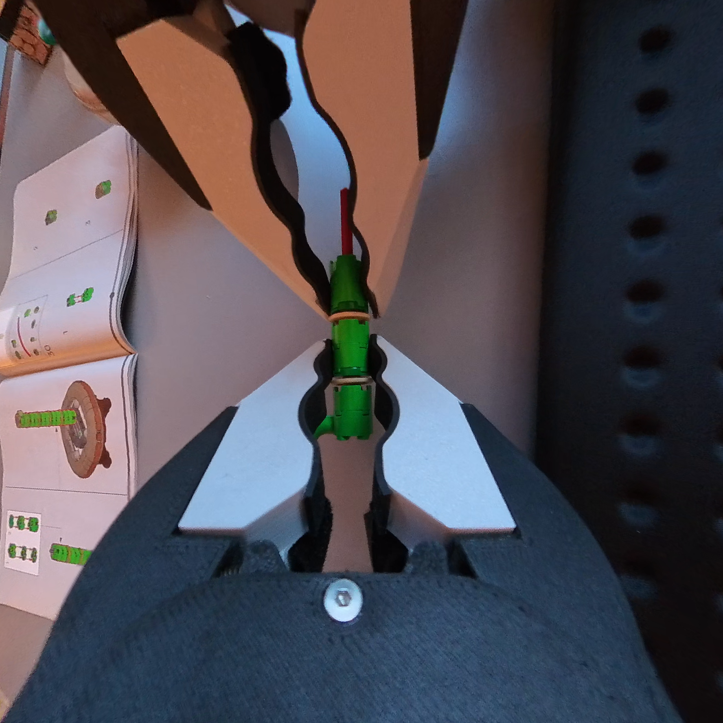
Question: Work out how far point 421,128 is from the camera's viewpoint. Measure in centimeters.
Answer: 8.8 cm.

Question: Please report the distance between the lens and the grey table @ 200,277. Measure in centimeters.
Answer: The depth is 21.7 cm.

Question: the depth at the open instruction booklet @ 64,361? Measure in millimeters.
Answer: 255 mm, roughly.

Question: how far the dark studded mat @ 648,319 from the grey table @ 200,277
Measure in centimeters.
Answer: Somewhere around 23.2 cm.

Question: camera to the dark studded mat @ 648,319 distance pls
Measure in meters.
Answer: That's 0.111 m.

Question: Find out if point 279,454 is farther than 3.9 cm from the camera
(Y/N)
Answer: Y

